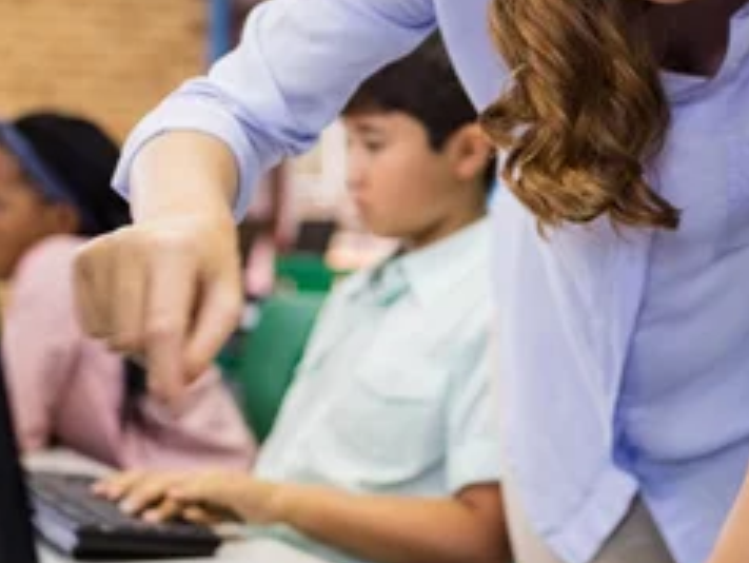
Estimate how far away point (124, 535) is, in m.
1.68
